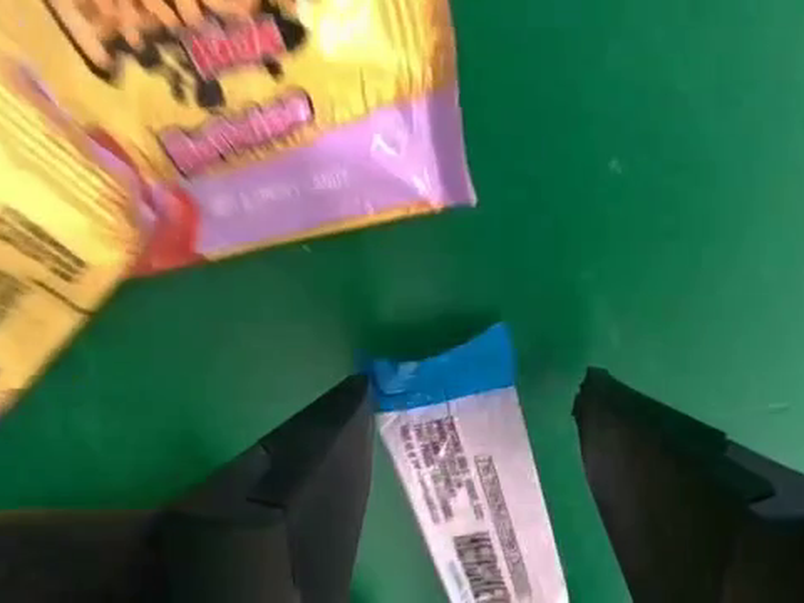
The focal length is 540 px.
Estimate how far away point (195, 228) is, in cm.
9.1
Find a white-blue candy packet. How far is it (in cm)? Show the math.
Location: (453, 453)
Endpoints: (405, 492), (533, 463)
Size in pixels = sqrt((533 - 405)^2 + (492 - 463)^2) = 131 px
Physical size ≈ 2.9 cm
Distance from the camera = focal length * physical size / size in pixels = 540 * 2.9 / 131 = 12.0 cm
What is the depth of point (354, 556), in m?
0.087
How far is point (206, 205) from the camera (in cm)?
8.9
